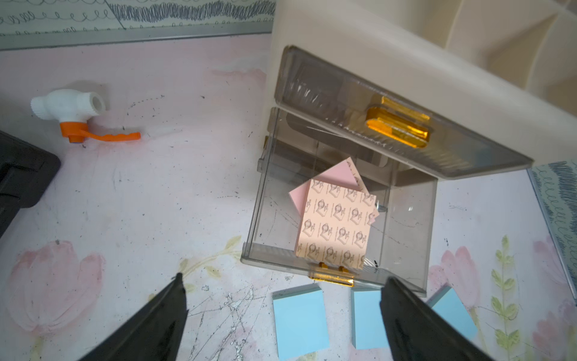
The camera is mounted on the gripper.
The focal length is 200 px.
- Sorting the pink sticky notes located at (335, 225) and the orange handle located at (114, 137) by pixel row counted from the top, largest first, which ends up first in the list: the pink sticky notes located at (335, 225) or the orange handle located at (114, 137)? Return JSON.
- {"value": "the pink sticky notes"}
- In a left-right flipped copy of this picture, which side would the orange handle located at (114, 137) be on relative to the pink sticky notes located at (335, 225), left or right? Return JSON.
- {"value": "right"}
- If a robot asked for the item further left, in the camera's view, chose wrongly, which did it take, the orange handle located at (114, 137) or the pink sticky notes located at (335, 225)? Return JSON.
- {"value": "the pink sticky notes"}
